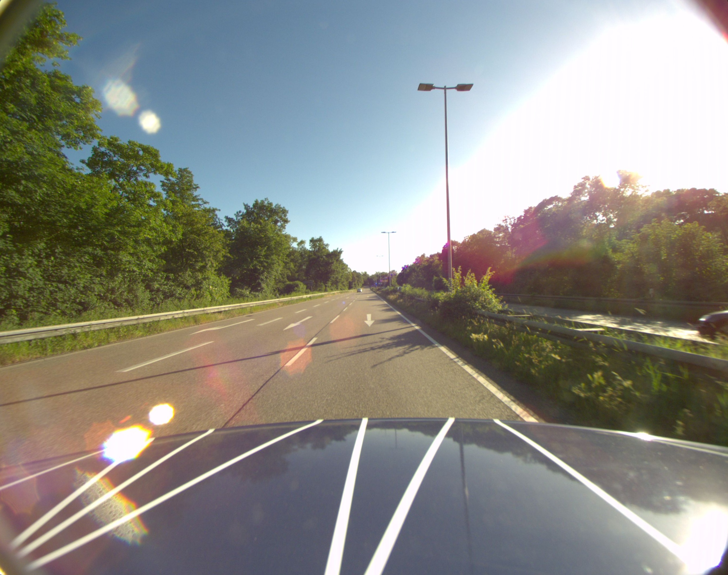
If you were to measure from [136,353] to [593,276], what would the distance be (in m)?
27.0

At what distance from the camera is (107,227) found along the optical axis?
11.6 m

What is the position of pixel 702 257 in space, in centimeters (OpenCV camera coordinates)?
(2056, -202, 1561)

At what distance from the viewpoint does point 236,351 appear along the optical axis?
732 cm

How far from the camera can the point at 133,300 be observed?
538 inches

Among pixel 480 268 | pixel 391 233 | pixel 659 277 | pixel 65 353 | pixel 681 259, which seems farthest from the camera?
pixel 480 268

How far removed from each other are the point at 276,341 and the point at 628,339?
10.9 meters

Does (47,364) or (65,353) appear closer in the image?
(47,364)

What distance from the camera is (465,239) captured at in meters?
48.5

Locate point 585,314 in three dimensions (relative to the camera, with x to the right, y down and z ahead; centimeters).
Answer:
(1289, 141, 1499)

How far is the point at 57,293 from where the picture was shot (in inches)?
414

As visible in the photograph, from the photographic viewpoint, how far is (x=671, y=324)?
427 inches

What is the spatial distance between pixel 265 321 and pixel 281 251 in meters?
17.7

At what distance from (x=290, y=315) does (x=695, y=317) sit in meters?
19.1

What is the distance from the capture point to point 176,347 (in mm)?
8184

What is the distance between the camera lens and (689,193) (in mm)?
49525

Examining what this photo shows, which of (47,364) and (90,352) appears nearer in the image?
(47,364)

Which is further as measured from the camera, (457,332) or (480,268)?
(480,268)

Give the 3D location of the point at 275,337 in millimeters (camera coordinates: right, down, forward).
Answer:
(-3248, 1690, 9205)

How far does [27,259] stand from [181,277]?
8.47 m

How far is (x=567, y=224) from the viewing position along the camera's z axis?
3996cm

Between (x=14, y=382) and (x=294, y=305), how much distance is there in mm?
22665

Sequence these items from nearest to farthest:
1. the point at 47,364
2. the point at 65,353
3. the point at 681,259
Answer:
the point at 47,364 → the point at 65,353 → the point at 681,259
